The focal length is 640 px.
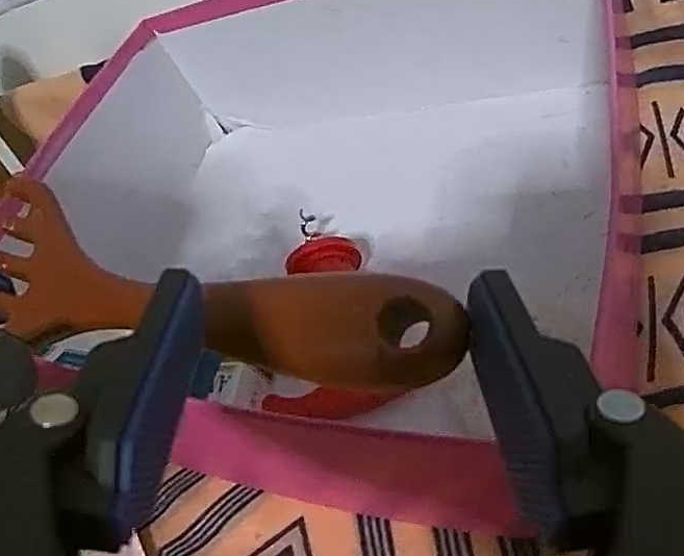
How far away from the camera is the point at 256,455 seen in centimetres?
19.9

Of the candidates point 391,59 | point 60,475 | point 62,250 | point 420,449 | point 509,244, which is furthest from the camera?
point 391,59

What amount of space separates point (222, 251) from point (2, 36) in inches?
17.05

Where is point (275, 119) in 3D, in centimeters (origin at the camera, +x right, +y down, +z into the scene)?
(-4.5, -10.5, 41.7)

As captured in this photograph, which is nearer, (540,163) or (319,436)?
(319,436)

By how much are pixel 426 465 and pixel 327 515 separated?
0.357 feet

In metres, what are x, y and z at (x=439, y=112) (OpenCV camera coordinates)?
(0.057, -0.095, 0.361)

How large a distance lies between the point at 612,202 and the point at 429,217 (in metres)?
0.168

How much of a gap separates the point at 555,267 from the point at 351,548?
5.68 inches

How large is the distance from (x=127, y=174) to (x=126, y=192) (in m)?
0.011

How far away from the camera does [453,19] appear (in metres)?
0.310

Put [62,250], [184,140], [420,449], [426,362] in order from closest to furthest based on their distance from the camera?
[426,362] < [420,449] < [62,250] < [184,140]

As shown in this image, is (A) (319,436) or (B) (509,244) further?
(B) (509,244)

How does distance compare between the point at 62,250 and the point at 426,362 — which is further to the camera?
the point at 62,250

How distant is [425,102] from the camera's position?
0.365m

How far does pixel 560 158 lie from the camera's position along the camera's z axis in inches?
11.90

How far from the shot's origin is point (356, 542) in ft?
0.772

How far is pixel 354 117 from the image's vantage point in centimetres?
39.1

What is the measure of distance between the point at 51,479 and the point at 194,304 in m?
0.048

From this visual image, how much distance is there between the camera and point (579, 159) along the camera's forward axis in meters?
0.296

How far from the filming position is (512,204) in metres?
0.299

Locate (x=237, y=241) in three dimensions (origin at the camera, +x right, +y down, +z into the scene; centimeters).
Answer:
(-6.0, -2.1, 37.0)

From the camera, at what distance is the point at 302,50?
0.359 m
